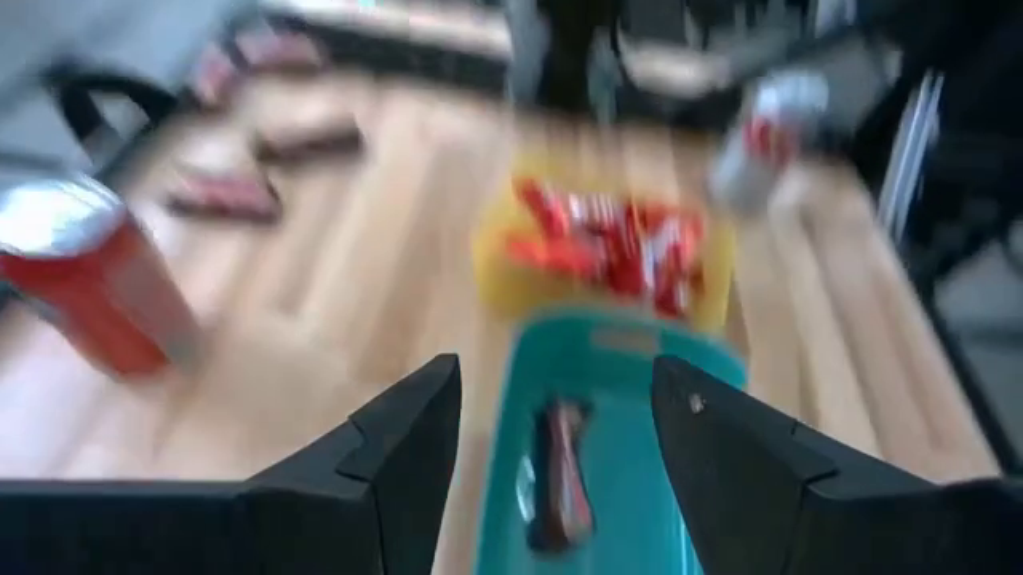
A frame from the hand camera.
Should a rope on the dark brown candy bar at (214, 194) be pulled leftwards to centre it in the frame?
no
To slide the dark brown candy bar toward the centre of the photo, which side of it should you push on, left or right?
left
